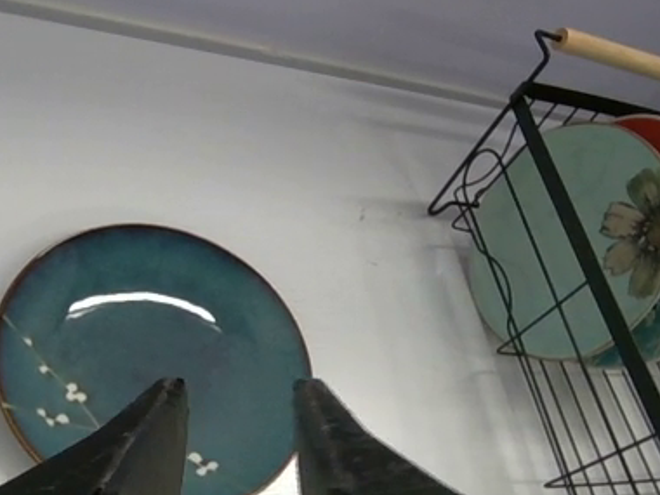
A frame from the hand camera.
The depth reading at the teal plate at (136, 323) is 44.8 cm.
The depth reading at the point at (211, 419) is 42.8 cm.
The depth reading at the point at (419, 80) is 82.1 cm.
